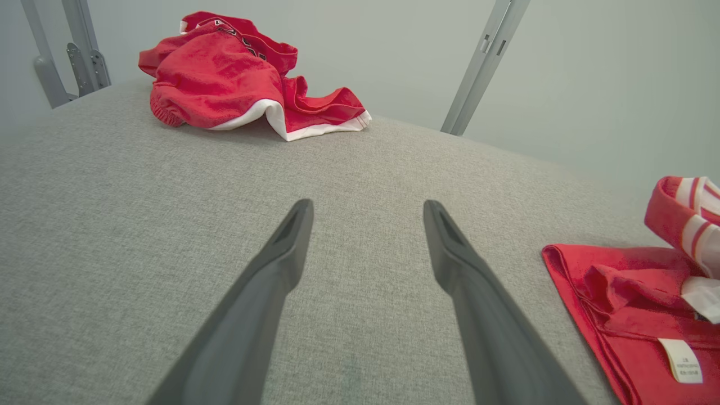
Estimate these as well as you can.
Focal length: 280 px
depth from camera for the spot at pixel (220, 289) 17.3 centimetres
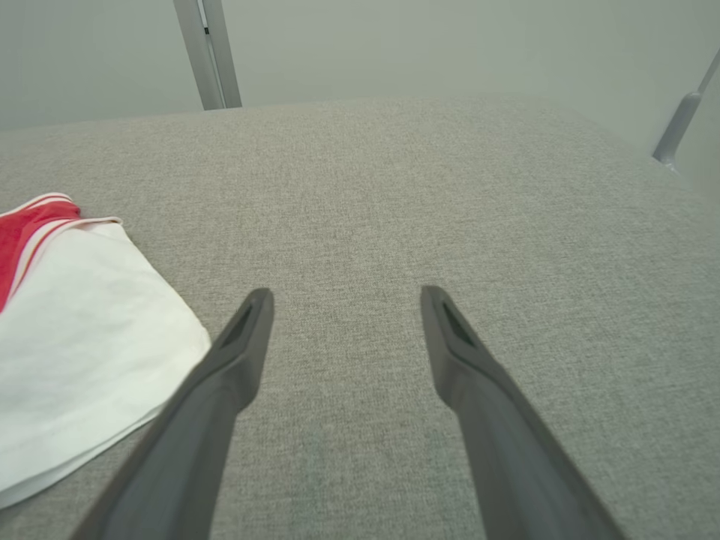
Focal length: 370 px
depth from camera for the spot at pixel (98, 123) 36.6 centimetres
